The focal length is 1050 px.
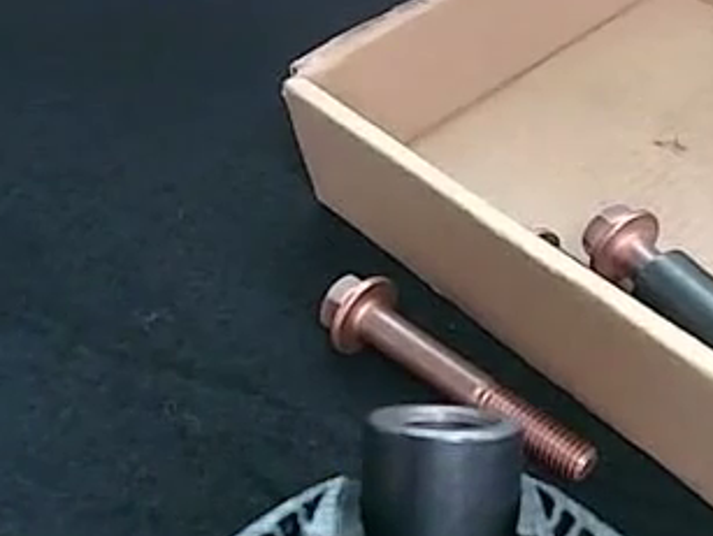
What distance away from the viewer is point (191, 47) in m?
0.412

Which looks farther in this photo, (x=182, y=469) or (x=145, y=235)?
(x=145, y=235)

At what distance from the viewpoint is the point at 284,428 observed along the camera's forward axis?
10.45 inches

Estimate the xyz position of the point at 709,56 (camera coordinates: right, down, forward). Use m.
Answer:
(0.114, -0.069, 0.338)

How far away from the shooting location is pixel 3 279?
12.90 inches

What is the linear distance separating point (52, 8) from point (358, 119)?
230 mm

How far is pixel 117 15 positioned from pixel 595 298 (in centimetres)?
28.8

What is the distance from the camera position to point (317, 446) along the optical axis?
259 millimetres

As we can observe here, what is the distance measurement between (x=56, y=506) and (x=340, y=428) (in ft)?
0.229

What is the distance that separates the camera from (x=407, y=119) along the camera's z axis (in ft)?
1.060

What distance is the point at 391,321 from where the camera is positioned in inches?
10.28

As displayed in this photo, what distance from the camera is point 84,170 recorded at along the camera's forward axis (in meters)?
0.363

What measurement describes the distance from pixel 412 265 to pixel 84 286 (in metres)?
0.099

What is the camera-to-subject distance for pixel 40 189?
359mm

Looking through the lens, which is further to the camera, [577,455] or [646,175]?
[646,175]

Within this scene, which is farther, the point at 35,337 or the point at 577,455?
the point at 35,337

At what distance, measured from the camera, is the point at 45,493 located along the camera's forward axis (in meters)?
0.263

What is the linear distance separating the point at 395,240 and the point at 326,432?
0.057 metres

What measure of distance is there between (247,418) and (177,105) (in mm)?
153

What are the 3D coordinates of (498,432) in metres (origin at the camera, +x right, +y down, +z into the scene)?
(0.017, 0.020, 0.125)

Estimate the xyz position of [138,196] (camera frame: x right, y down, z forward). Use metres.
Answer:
(-0.069, -0.023, 0.348)
